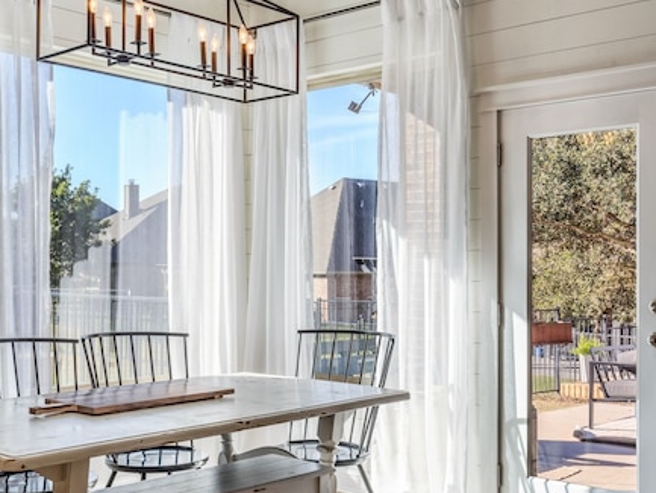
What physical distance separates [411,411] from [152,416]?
1.84 metres

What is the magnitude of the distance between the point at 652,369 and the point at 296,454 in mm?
1505

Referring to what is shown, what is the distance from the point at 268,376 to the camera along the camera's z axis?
3.71 m

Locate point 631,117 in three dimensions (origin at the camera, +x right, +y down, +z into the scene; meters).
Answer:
(1.26, -0.53, 3.67)

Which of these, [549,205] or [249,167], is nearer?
[549,205]

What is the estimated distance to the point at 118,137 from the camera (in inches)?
174

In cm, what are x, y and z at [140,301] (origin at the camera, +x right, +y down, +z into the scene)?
(-98, 28, 444)

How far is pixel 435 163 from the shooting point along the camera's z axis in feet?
13.5

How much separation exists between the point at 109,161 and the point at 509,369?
7.30ft

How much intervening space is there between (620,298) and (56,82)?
276cm

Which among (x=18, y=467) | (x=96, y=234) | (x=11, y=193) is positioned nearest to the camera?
(x=18, y=467)

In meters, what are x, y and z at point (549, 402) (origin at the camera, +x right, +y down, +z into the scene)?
(0.99, 0.70, 3.89)

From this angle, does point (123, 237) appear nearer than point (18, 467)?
No

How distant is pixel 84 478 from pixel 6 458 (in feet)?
1.00

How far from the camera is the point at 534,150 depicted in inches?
157

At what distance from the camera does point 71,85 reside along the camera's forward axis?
419cm

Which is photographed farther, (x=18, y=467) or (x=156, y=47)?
(x=156, y=47)

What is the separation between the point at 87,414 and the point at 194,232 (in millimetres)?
2009

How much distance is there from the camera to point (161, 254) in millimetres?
4538

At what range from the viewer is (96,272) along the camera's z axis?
4.27m

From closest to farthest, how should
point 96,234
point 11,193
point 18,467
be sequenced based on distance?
point 18,467 → point 11,193 → point 96,234

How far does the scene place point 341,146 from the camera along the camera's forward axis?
4694 mm

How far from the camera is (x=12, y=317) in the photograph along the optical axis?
3.59 metres
